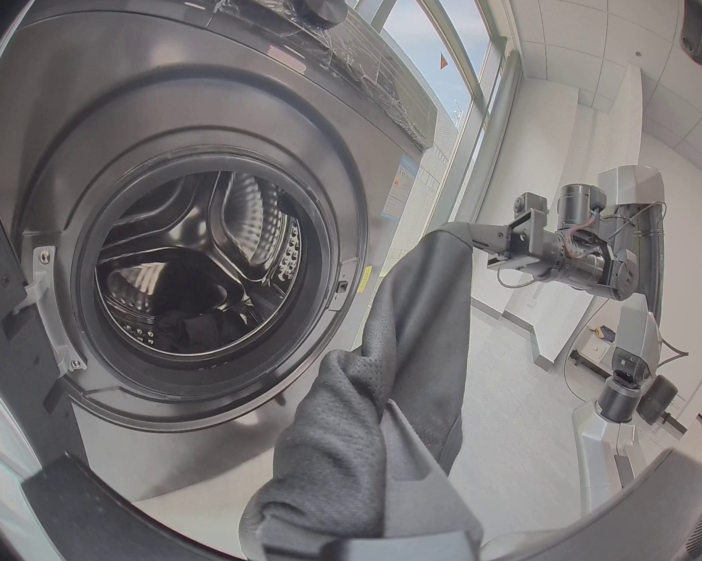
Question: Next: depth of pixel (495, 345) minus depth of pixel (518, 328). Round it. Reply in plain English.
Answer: -56 cm, approximately.

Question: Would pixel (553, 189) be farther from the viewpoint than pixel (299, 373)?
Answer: Yep

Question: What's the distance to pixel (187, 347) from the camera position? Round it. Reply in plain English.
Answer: I'd say 34 cm.

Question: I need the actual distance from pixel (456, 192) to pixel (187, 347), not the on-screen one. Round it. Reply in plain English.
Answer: Estimated: 215 cm.

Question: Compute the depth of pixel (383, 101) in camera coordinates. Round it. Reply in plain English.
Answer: It's 23 cm away.

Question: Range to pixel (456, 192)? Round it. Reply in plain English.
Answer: Roughly 180 cm.

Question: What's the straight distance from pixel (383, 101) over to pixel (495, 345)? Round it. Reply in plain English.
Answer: Approximately 179 cm.

